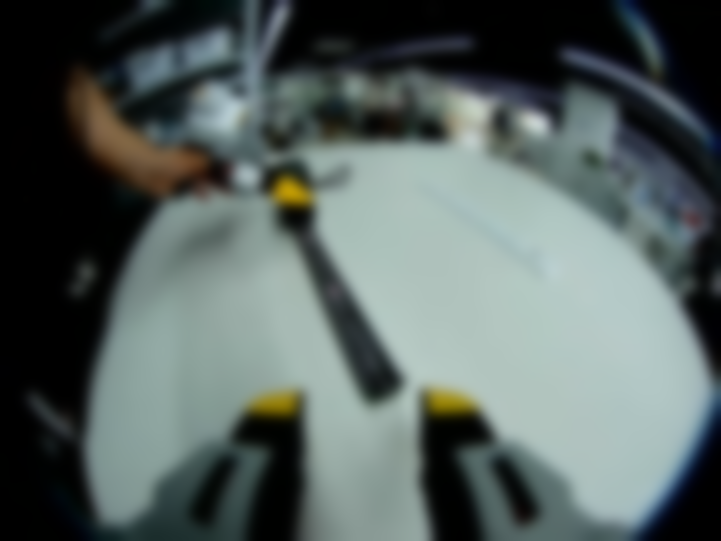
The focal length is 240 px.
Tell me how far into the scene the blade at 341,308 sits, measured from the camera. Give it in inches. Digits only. 7.6
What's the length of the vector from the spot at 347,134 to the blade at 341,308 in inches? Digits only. 212.7
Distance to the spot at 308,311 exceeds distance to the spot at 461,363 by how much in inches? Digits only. 1.4
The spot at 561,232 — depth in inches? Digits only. 13.4
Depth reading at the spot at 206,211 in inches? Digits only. 14.3
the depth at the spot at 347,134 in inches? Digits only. 178.9
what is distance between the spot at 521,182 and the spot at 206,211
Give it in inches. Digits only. 31.7
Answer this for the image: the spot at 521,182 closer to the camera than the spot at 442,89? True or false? true
